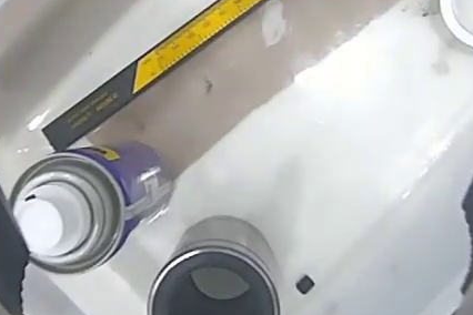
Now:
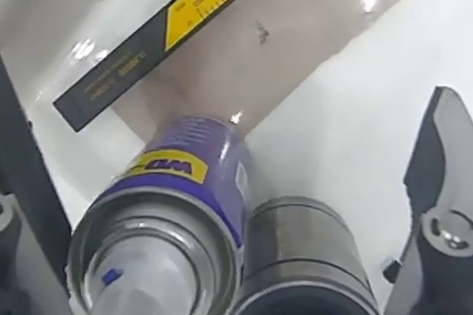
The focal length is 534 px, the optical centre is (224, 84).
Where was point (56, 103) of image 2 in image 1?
[44, 130]
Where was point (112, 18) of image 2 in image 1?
[94, 67]
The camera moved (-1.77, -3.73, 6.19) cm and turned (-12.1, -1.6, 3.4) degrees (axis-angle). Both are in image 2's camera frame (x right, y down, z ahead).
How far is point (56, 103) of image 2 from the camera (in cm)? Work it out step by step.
Match in image 1: (44, 130)
Lens distortion: small
With the camera's turn undone = (44, 130) rotated by (12.1, 1.6, -3.4) degrees = (60, 27)
Disparity in y = 27 - 103 = -76 px
Pixels from centre = 27 - 84 = -57 px
Depth = (focal length * move down - pixels from centre * move ahead) / disparity = (534 * (-3.73) - (-57) * 6.19) / (-76) = (-1991.82 - (-352.83)) / (-76) = -1638.99 / (-76) = 21.6 cm
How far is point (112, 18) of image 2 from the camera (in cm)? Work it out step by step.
Match in image 1: (94, 67)
Lens distortion: small
With the camera's turn undone = (94, 67) rotated by (12.1, 1.6, -3.4) degrees = (102, -40)
Disparity in y = -40 - 18 = -58 px
Pixels from centre = -40 - 84 = -124 px
Depth = (focal length * move down - pixels from centre * move ahead) / disparity = (534 * (-3.73) - (-124) * 6.19) / (-58) = (-1991.82 - (-767.56)) / (-58) = -1224.26 / (-58) = 21.1 cm
